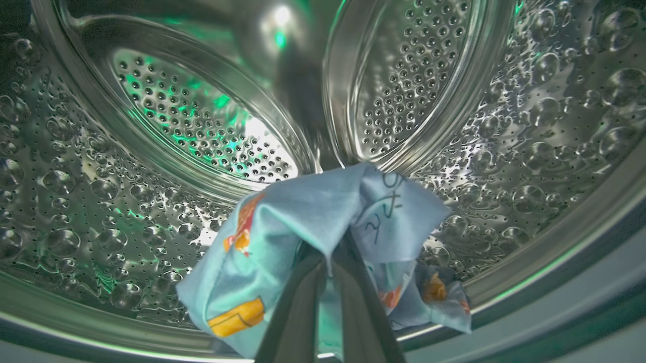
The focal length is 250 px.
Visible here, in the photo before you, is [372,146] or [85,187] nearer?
[85,187]

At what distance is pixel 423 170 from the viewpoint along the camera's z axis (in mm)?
336

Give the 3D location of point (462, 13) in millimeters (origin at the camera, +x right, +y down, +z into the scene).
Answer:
(159, -205, 271)

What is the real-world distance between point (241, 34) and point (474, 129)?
286mm

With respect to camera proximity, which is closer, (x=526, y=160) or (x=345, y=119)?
(x=526, y=160)

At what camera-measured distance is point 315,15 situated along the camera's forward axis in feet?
0.826

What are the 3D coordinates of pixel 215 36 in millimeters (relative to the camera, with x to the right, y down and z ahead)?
(-118, -176, 270)

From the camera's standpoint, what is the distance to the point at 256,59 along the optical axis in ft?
0.939

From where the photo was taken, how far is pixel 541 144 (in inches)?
8.53

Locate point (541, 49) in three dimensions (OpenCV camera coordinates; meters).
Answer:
(0.204, -0.135, 0.218)

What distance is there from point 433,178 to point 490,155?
0.070 m

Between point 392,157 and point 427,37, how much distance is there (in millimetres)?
158

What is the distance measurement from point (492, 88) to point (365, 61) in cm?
14.7

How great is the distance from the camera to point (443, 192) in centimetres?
29.1

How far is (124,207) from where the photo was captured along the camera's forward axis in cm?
28.4

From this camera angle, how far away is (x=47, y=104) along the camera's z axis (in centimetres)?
24.0

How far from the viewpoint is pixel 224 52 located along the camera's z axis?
0.284 meters

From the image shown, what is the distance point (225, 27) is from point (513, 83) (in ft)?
1.016

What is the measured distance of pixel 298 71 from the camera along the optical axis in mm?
290

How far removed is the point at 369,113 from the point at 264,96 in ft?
0.462
